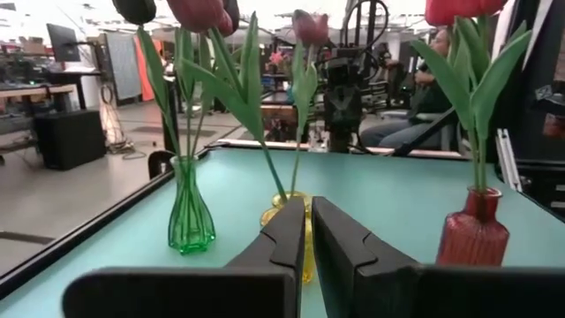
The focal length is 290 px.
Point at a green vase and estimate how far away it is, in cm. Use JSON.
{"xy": [191, 223], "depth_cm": 38.5}
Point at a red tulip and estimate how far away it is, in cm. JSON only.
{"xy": [199, 13], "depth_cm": 20.7}
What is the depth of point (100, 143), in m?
3.355
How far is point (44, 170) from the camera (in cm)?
302.2
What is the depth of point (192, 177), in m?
0.375
